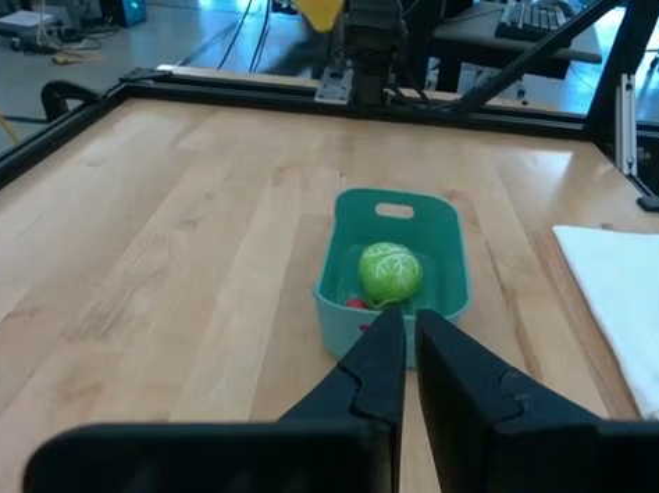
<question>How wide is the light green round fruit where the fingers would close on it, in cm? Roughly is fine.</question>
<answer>4</answer>
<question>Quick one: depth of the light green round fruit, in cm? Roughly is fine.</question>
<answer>33</answer>
